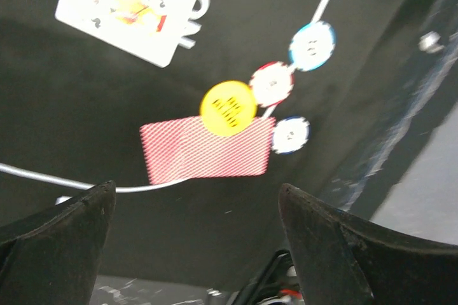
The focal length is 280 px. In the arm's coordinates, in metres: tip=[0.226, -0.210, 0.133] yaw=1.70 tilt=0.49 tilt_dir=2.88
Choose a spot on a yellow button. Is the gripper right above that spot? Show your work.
Yellow button: at (228, 108)
Where the gripper would land: (172, 123)
Error right in the picture ≈ 0.051 m
Error up in the picture ≈ 0.013 m
Picture right, in the arm's axes = (cos(yaw), sin(yaw)) = (cos(1.70), sin(1.70)) = (-0.129, 0.992)
Picture up, in the arm's axes = (-sin(yaw), cos(yaw)) = (-0.992, -0.129)
Move = error right × picture right + error up × picture up = 0.051 × (-0.129, 0.992) + 0.013 × (-0.992, -0.129) = (-0.019, 0.049) m
Goal = tip + move = (0.226, -0.210) + (-0.019, 0.049) = (0.207, -0.161) m
Distance to move = √((-0.019)² + 0.049²) = 0.053 m
Lined up (within 0.02 m)? 0.053 ≥ 0.02, so no
